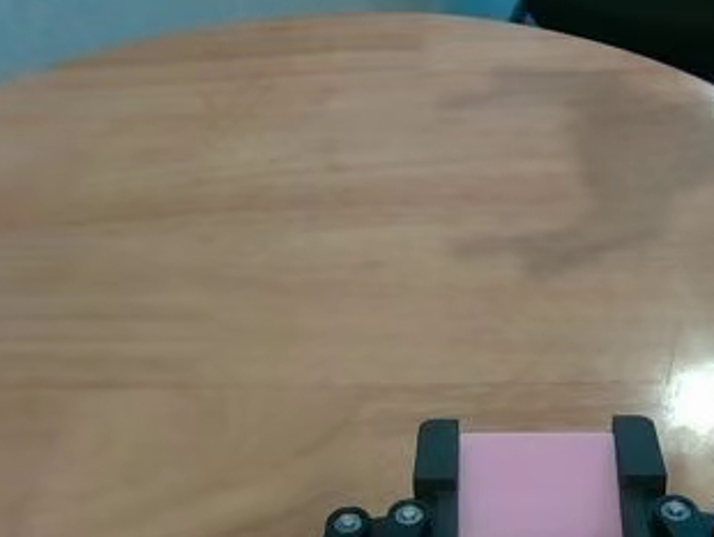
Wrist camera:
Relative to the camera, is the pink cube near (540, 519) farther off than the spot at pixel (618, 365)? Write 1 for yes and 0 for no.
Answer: 0
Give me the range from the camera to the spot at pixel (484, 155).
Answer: 38.8 centimetres
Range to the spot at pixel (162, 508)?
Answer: 30.8 centimetres
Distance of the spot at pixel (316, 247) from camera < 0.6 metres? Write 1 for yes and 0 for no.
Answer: 1
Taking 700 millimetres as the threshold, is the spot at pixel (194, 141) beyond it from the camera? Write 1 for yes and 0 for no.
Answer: 0
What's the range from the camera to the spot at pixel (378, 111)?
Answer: 42.0 centimetres
